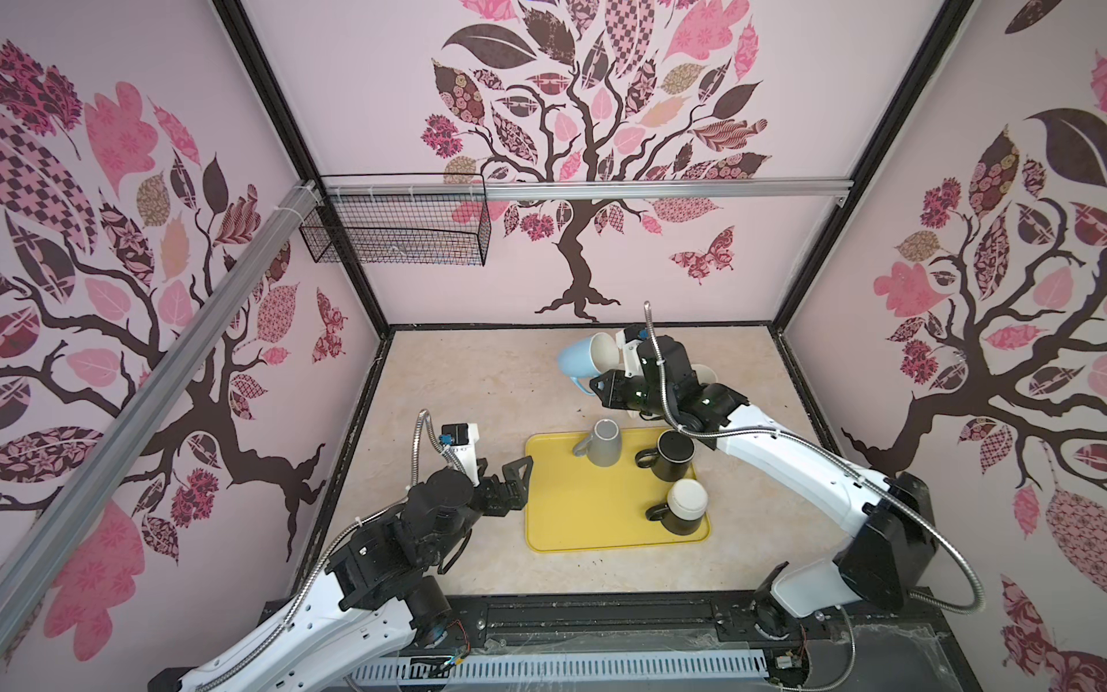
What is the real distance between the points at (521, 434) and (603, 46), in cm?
80.4
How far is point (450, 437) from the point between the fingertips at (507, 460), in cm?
14.1
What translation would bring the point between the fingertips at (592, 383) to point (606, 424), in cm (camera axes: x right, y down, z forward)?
3.7, 9.2, 10.8
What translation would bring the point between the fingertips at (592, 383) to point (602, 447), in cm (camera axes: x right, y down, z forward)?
3.2, 14.6, 13.1
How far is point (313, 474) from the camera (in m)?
0.932
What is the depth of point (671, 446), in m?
0.876
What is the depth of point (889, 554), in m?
0.411
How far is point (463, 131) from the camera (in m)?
0.860
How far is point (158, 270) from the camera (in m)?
0.578
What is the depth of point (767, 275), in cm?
118.2
